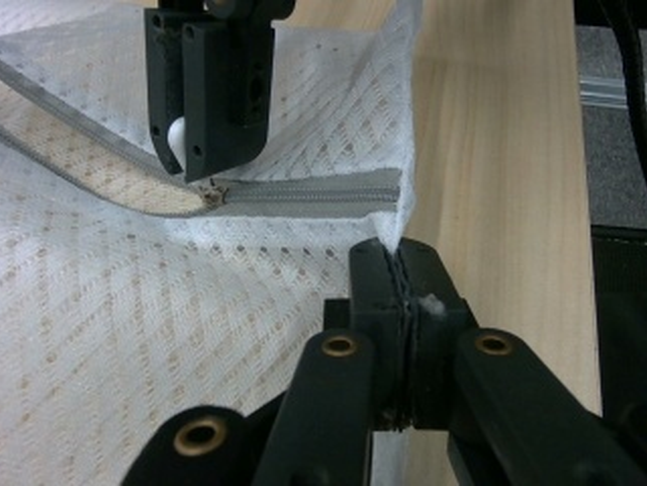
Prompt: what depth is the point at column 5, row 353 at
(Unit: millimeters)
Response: approx. 123 millimeters

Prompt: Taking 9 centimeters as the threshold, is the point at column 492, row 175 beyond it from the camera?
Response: yep

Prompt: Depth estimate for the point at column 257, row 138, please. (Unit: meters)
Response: approx. 0.127 meters

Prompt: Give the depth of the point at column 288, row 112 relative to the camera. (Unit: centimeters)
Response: approx. 16.0 centimeters

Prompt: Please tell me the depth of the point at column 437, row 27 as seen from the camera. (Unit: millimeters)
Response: approx. 181 millimeters

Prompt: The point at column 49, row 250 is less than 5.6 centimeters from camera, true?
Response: nope

